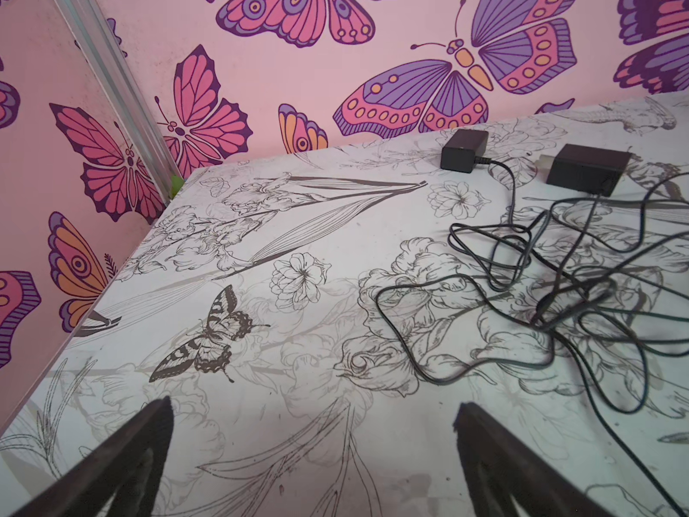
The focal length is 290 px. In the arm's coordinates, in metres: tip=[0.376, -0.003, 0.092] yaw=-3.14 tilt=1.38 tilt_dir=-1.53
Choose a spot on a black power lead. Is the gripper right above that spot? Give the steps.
Black power lead: at (591, 281)
Where the gripper would land: (339, 499)
Gap right in the picture: about 0.169 m
Gap up in the picture: about 0.089 m
Picture right, in the arm's axes = (cos(yaw), sin(yaw)) = (cos(-3.14), sin(-3.14)) = (-1.000, -0.002)
Picture up, in the arm's axes = (-sin(yaw), cos(yaw)) = (0.002, -1.000)
Move = gap right * picture right + gap up * picture up = 0.169 * (-1.000, -0.002) + 0.089 * (0.002, -1.000) = (-0.169, -0.089) m
Goal = tip + move = (0.376, -0.003) + (-0.169, -0.089) = (0.207, -0.092) m
Distance to move = sqrt((-0.169)^2 + (-0.089)^2) = 0.191 m
Lined up (within 0.02 m)? 0.191 >= 0.02, so no
